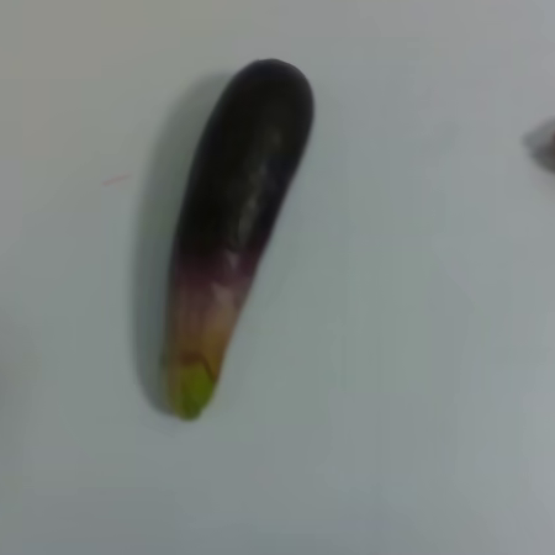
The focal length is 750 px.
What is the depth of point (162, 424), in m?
0.323
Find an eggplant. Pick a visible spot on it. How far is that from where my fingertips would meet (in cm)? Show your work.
Where the fingertips would meet: at (285, 472), depth: about 12.0 cm
Eggplant: at (252, 144), depth: about 29.6 cm
Forward = object depth - fingertip depth = 29.6 - 12.0 = 17.6 cm
Right of the fingertips: about -0.8 cm
Down from the fingertips: about -8.8 cm
Distance = sqrt(forward^2 + right^2 + down^2) = sqrt(17.6^2 + (-0.8)^2 + (-8.8)^2) = 19.7 cm
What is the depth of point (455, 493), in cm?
32.8
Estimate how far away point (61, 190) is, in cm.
32.9
